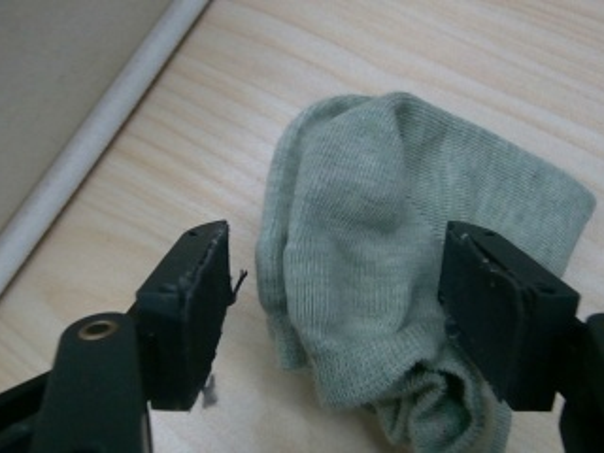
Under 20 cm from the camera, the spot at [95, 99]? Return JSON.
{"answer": true}
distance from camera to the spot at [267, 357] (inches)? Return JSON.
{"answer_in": 4.8}
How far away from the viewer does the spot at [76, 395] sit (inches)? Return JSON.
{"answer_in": 2.0}
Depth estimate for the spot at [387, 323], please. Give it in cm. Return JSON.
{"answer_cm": 8.2}
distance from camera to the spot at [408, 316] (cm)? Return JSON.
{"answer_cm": 8.4}
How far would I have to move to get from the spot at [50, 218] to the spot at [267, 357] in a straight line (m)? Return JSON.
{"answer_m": 0.083}
